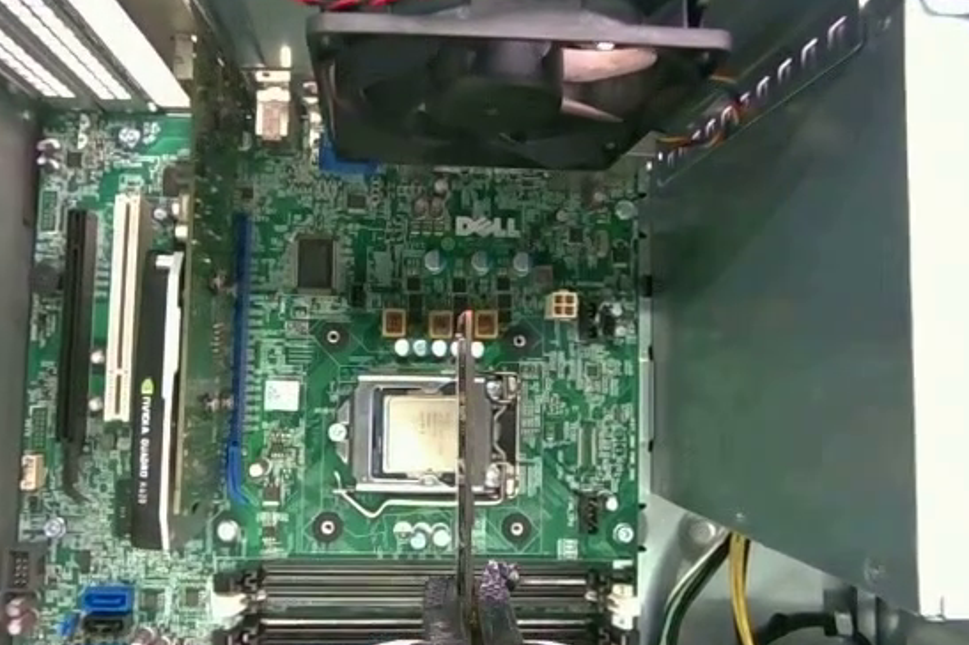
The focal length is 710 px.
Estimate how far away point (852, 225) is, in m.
0.168
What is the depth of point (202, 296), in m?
0.222
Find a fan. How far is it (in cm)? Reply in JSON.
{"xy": [550, 73], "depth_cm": 17.9}
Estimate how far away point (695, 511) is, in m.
0.252
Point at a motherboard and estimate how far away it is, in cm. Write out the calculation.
Location: (254, 303)
Opposite edges: (27, 402), (636, 402)
Size in pixels = 636 - 27 = 609 px
Actual size ≈ 24.3 cm
Depth = focal length * actual size / size in pixels = 710 * 24.3 / 609 = 28.3 cm
